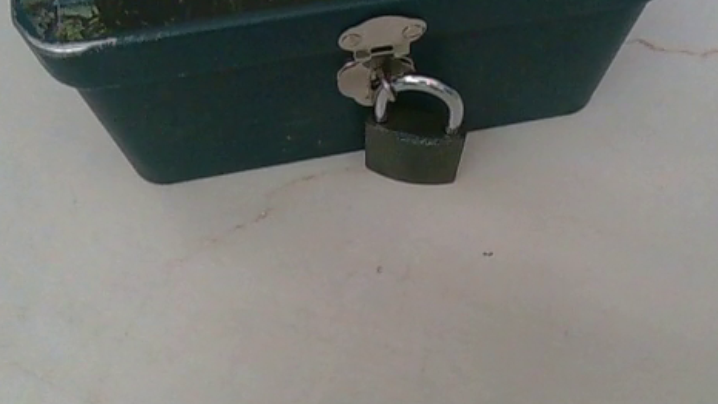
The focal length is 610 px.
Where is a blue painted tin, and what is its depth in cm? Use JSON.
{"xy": [276, 79], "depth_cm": 16.7}
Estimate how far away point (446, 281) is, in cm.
20.1
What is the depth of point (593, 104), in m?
0.225
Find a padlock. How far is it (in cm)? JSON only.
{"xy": [416, 144], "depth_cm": 18.9}
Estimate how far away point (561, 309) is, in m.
0.198
